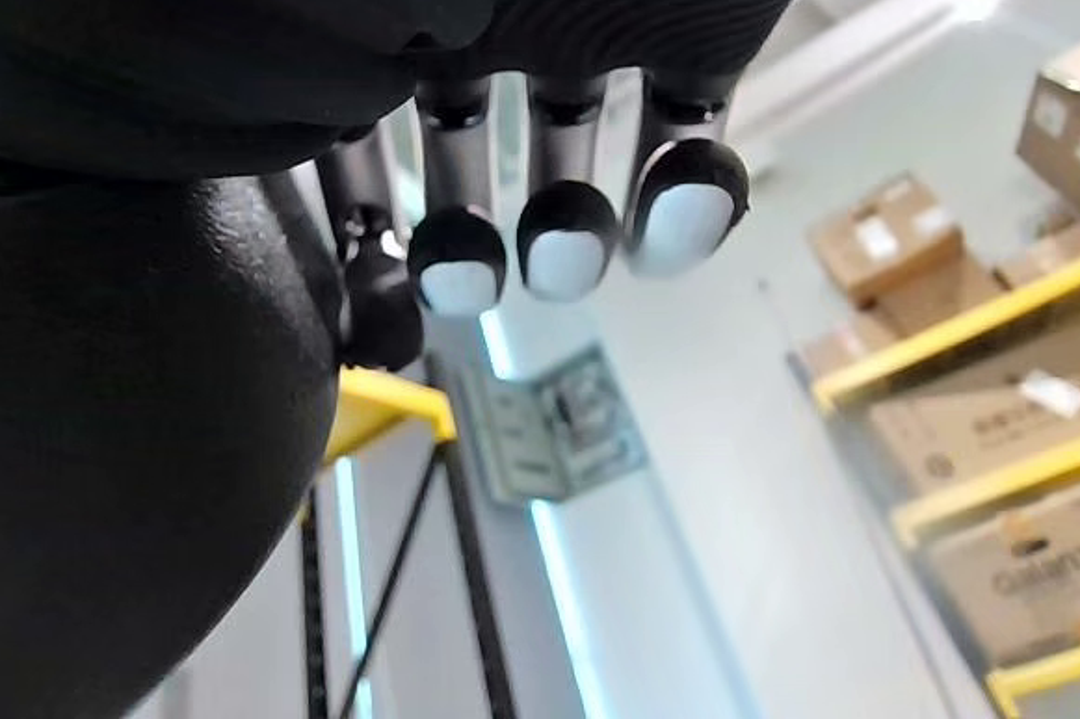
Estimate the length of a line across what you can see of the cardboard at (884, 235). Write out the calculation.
Actual size ≈ 20.4 cm
Edge pixels: (863, 200), (909, 278)
Size in the image = √((909 − 863)² + (278 − 200)²) = 91 px
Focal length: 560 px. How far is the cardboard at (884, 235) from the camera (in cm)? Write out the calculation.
Depth = focal length × actual size ÷ size in the image = 560 × 20.4 ÷ 91 = 125.5 cm
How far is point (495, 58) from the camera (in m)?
0.08
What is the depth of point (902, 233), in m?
1.24
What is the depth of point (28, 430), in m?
0.07
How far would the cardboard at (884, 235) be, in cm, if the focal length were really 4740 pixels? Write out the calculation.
Depth = focal length × actual size ÷ size in the image = 4740 × 20.4 ÷ 91 = 1062.6 cm
